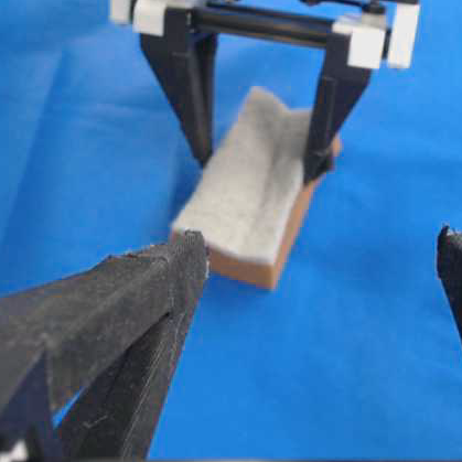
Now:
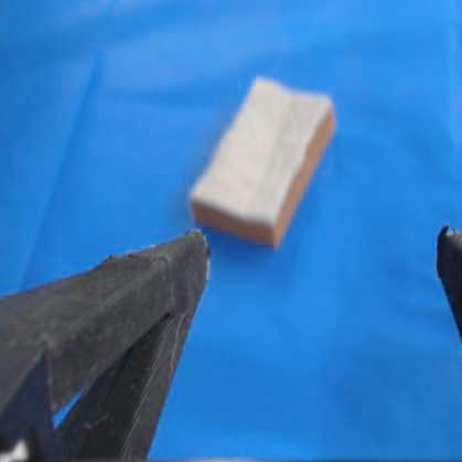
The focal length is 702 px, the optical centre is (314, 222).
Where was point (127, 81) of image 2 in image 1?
[104, 79]
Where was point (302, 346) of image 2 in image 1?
[300, 413]
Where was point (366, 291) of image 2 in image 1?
[375, 346]
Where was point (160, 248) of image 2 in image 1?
on the gripper
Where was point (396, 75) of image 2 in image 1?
[413, 77]
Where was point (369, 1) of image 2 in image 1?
out of view
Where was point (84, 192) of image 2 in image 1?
[52, 217]
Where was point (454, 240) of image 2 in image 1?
on the gripper
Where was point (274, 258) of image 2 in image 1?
[267, 302]
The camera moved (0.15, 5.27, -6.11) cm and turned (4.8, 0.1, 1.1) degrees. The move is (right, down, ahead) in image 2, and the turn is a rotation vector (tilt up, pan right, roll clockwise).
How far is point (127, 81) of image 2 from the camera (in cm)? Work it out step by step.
Match in image 1: (104, 79)
Lens distortion: small
Corrected for the turn = (104, 79) rotated by (-4.8, -0.1, -1.1) degrees = (103, 143)
Disparity in y = 143 - 81 = 62 px
Pixels from centre = 143 - 222 = -79 px
Depth = (focal length · move down - pixels from centre · move ahead) / disparity = (702 · 5.27 - (-79) · (-6.11)) / 62 = (3699.54 - 482.69) / 62 = 3216.85 / 62 = 51.9 cm
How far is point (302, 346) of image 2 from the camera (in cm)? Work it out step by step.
Match in image 1: (300, 413)
Lens distortion: small
Corrected for the turn = (300, 413) rotated by (-4.8, -0.1, -1.1) degrees = (303, 478)
Disparity in y = 478 - 346 = 132 px
Pixels from centre = 478 - 222 = 256 px
Depth = (focal length · move down - pixels from centre · move ahead) / disparity = (702 · 5.27 - 256 · (-6.11)) / 132 = (3699.54 - (-1564.16)) / 132 = 5263.7 / 132 = 39.9 cm
